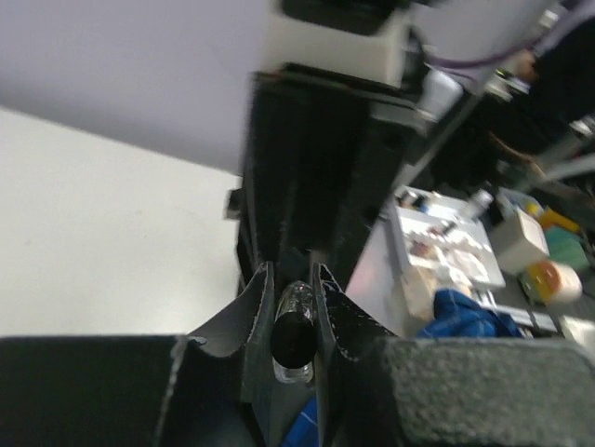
<question>How far off is the surface at (180, 205) from the surface at (196, 213)?</question>
<answer>3.6 cm</answer>
<question>Say the depth of the surface at (351, 144).</question>
<answer>15.7 cm</answer>
<question>I want to know how far the surface at (237, 200) is from the camera.</question>
<answer>20.3 cm</answer>
<question>Estimate the distance that separates the surface at (237, 200) and the surface at (351, 144).</question>
<answer>7.6 cm</answer>
